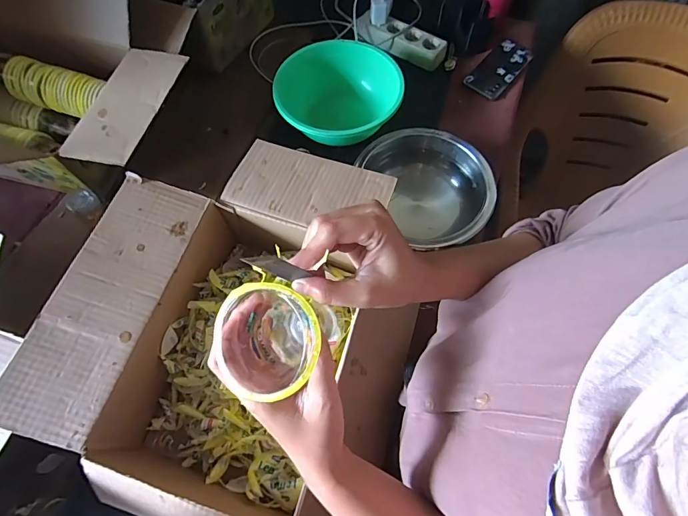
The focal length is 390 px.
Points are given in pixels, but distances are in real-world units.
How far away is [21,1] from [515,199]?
43.06 inches

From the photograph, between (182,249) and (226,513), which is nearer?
(226,513)

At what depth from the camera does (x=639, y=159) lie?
1.094m

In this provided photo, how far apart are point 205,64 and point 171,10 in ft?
0.325

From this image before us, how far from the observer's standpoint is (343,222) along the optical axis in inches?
10.09

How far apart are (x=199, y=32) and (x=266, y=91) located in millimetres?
162

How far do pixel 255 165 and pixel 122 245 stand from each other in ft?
0.690

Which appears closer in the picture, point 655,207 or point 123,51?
point 655,207

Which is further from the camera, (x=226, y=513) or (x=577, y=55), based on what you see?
(x=577, y=55)

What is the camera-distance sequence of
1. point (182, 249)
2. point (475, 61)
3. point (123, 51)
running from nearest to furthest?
point (182, 249)
point (123, 51)
point (475, 61)

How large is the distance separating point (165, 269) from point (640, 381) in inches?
19.27

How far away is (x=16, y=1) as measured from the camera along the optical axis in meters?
0.689

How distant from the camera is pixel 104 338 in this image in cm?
46.1

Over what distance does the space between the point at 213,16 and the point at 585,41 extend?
880mm

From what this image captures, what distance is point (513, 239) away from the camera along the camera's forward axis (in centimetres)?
36.9

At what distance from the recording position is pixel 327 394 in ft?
0.841

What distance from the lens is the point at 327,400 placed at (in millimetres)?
256

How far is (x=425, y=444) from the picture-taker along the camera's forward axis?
345 millimetres

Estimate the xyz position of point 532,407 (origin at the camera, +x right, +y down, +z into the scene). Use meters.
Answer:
(0.113, 0.089, 0.233)

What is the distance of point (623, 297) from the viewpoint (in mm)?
219

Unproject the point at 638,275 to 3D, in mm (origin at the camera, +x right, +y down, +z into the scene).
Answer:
(165, 10, 218)

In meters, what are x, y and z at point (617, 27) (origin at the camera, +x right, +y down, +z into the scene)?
(0.660, -0.558, 0.938)

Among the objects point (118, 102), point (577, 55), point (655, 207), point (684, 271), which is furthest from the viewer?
point (577, 55)
